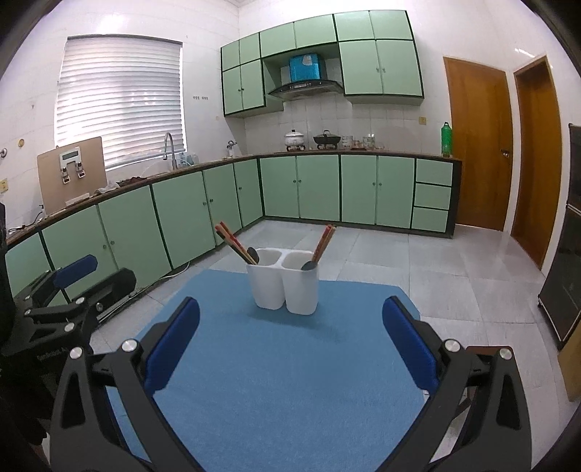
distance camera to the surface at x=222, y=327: 17 inches
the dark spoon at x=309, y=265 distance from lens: 16 inches
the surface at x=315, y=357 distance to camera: 14 inches
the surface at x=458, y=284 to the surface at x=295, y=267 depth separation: 29 inches
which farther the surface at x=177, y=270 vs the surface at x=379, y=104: the surface at x=379, y=104
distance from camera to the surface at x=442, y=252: 64 inches
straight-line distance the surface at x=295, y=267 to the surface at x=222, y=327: 8 inches
